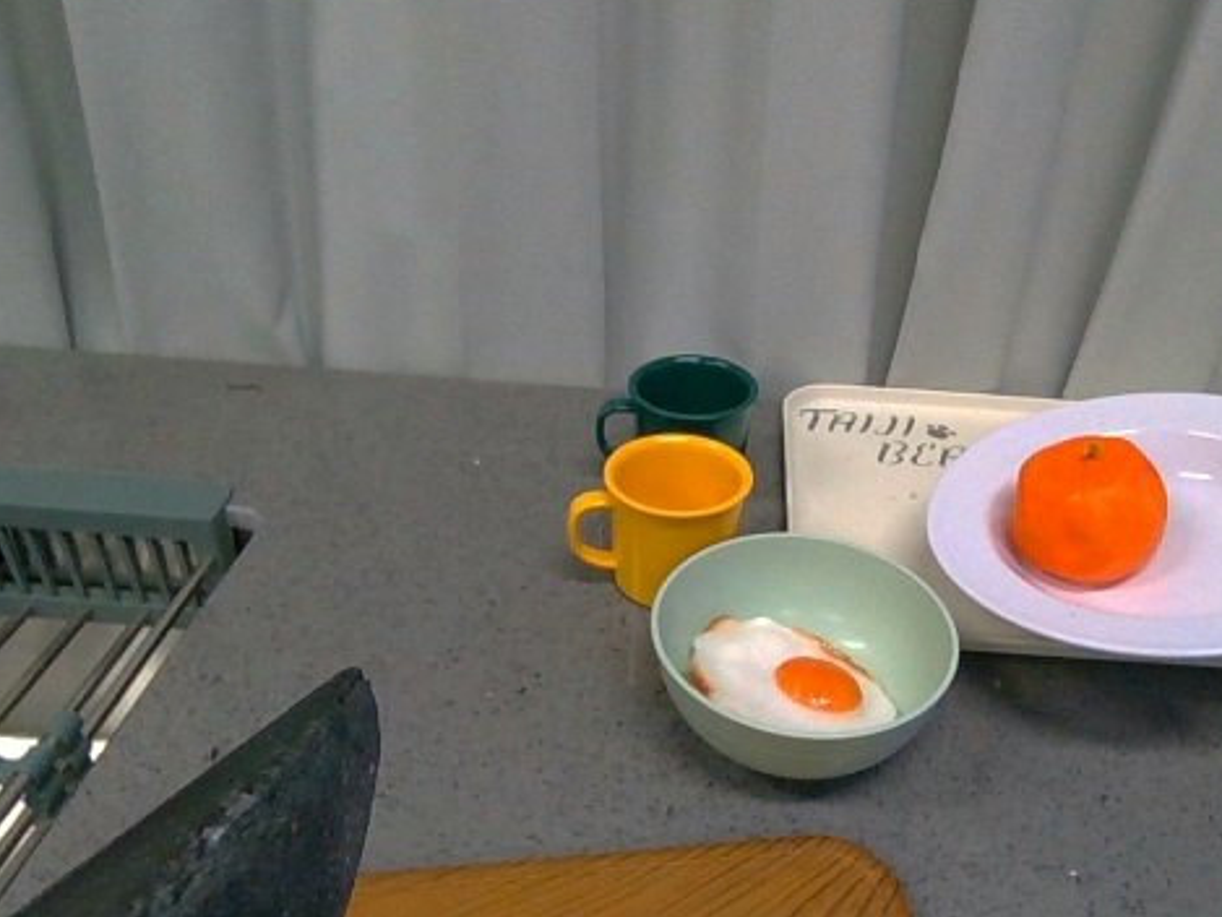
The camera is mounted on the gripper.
Prompt: width of the orange at (1090, 509) less than 9 centimetres? Return a boolean.
Response: true

Prompt: Should the orange at (1090, 509) be moved right or left so that it lands in the horizontal middle of the photo?
Response: left

